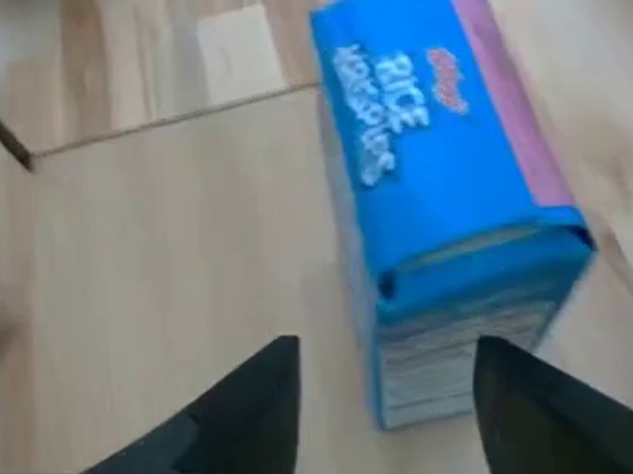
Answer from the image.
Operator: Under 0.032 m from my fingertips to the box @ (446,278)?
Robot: yes
